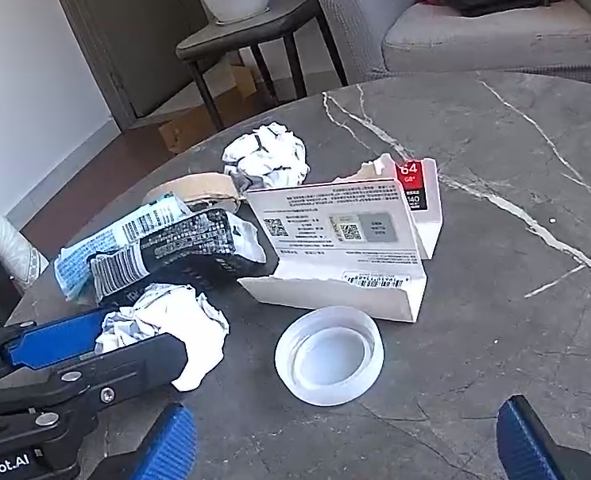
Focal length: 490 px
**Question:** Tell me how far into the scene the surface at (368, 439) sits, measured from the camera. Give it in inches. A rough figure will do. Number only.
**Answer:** 6

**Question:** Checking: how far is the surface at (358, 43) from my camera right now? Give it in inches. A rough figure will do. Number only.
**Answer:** 39

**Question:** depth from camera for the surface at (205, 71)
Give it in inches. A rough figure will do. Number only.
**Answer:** 111

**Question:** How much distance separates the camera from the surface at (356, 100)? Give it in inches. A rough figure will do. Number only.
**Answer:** 15

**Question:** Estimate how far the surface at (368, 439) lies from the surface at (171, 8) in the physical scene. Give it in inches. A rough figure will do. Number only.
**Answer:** 112

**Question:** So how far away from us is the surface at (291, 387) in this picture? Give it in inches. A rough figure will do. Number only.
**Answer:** 7

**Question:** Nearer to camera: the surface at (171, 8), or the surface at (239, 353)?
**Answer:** surface at (239, 353)

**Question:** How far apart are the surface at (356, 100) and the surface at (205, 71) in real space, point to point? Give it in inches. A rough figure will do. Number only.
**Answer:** 105

